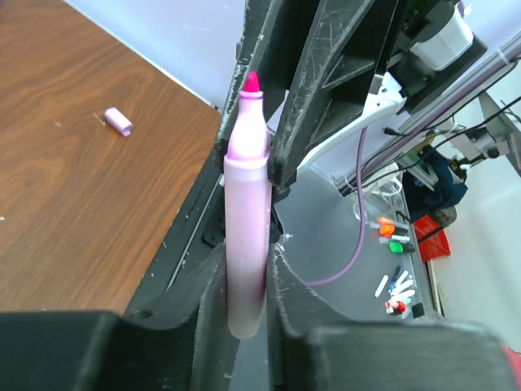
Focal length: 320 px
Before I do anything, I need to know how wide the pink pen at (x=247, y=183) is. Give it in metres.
0.016 metres
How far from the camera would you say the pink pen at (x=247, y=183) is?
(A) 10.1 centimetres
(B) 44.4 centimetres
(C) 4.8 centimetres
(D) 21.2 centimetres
A
